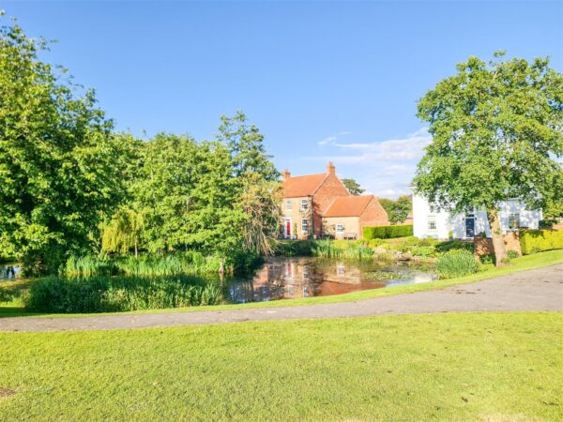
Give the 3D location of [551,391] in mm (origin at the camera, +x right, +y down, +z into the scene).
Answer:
(3645, 2441, 5270)

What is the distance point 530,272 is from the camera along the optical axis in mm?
16734

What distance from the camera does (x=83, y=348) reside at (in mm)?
7348

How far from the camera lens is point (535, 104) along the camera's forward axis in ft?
68.9

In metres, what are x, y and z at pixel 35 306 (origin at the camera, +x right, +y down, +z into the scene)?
(-8.90, 3.44, 14.09)

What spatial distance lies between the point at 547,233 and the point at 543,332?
890 inches

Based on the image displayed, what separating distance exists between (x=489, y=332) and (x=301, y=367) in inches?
171

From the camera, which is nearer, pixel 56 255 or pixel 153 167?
pixel 56 255

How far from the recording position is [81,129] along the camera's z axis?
42.5ft

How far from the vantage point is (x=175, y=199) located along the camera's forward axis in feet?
83.3

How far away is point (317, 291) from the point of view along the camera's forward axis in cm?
1984

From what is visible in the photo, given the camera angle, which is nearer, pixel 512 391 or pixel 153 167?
pixel 512 391

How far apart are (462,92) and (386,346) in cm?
1915

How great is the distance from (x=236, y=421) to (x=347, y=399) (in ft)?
4.87

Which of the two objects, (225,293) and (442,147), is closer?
(225,293)

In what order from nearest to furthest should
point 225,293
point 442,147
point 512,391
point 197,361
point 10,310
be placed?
point 512,391
point 197,361
point 10,310
point 225,293
point 442,147

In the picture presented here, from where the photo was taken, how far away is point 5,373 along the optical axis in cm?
612

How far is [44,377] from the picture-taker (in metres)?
5.96

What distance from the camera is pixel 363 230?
141 feet

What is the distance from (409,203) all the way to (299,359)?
7298 cm

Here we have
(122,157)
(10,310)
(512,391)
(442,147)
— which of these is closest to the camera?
(512,391)

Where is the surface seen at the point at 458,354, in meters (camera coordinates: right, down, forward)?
(3.07, 2.50, 6.78)

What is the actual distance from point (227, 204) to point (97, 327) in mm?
18653
